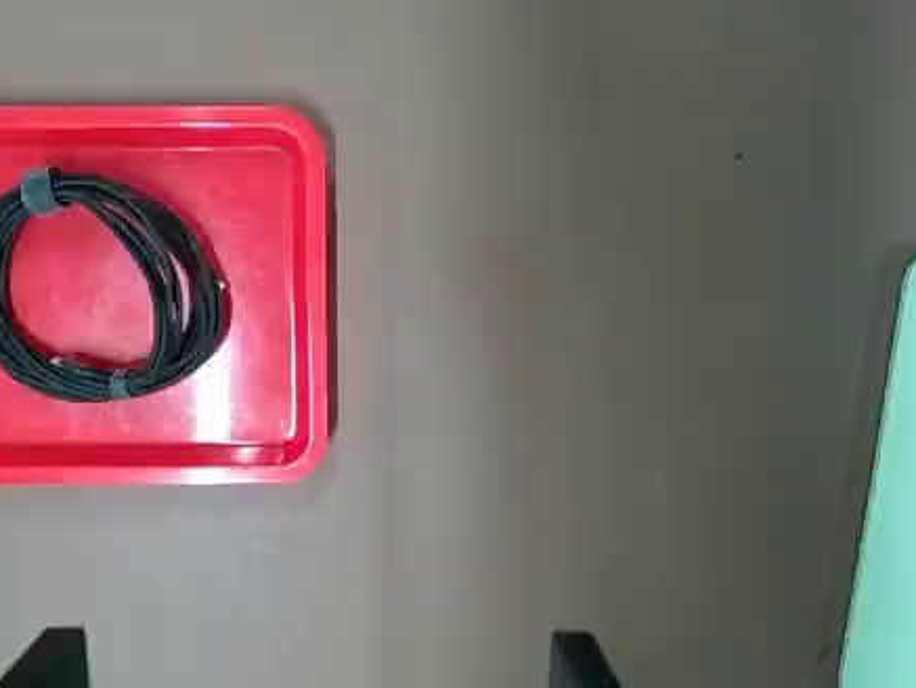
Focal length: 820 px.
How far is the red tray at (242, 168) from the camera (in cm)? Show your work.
Actual size ≈ 26.4 cm
Edge pixels: (84, 108), (87, 483)
Size in pixels = sqrt((87 - 84)^2 + (483 - 108)^2) = 375 px
Depth = focal length * actual size / size in pixels = 820 * 26.4 / 375 = 57.7 cm
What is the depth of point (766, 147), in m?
0.58
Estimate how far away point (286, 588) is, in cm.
63.5
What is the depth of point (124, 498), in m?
0.62
